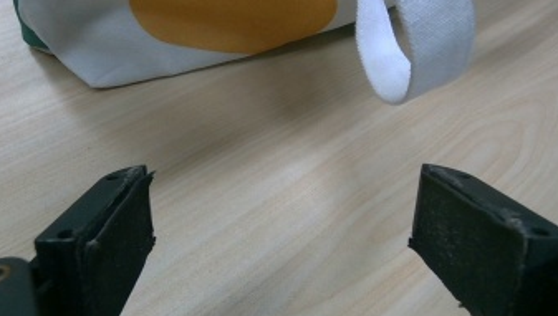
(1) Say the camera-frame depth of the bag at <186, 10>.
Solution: The camera is 176 mm from the bag at <186, 10>.
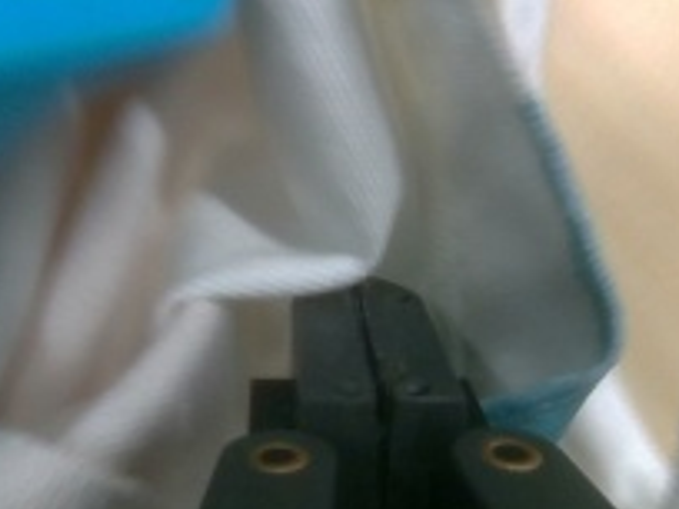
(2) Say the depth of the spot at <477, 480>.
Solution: The camera is 64 mm from the spot at <477, 480>.
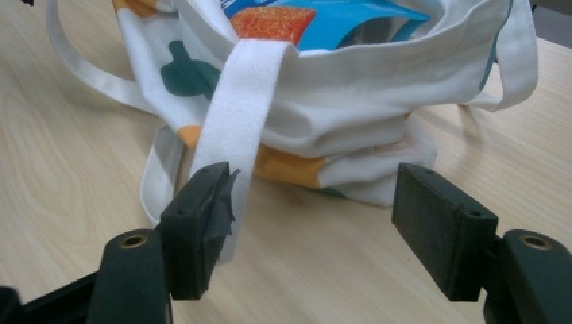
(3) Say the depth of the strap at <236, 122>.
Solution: The camera is 125 mm from the strap at <236, 122>.
